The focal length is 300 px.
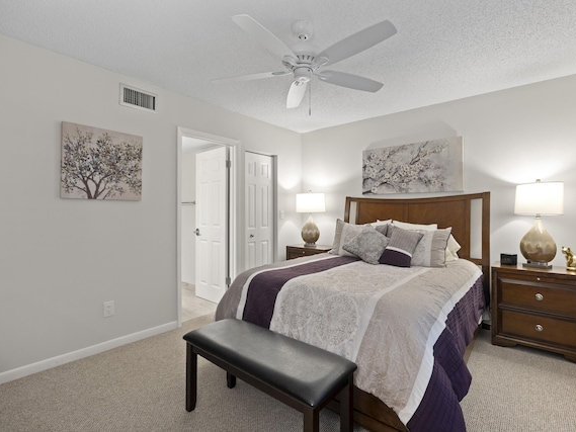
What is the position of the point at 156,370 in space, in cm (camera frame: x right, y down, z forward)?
(-104, 122, 241)

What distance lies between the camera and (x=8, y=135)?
2.26m

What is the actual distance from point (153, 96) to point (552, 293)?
4.08 metres

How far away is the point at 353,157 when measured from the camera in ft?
14.4

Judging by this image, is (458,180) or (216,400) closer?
(216,400)

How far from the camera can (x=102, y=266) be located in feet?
9.05

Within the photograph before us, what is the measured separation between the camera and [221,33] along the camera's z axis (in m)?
2.19

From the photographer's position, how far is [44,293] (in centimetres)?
243

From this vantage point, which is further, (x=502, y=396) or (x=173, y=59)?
(x=173, y=59)

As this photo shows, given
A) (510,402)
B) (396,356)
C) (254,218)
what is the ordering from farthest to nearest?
(254,218) → (510,402) → (396,356)

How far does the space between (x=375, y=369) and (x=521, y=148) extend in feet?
9.46

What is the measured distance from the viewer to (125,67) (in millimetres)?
2709

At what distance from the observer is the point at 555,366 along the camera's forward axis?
244 cm

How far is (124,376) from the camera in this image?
7.59ft

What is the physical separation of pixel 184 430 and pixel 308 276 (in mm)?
1203

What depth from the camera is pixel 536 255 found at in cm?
273

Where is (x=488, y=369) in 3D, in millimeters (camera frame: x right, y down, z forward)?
(1580, 1212, 2398)

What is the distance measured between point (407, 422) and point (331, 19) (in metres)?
2.36

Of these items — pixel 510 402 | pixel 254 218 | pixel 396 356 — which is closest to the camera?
pixel 396 356

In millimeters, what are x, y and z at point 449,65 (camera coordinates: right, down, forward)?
(1415, -1319, 2658)

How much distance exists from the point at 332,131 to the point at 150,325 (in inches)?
138

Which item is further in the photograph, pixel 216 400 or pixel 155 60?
pixel 155 60

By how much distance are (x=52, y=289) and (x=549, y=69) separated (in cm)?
468
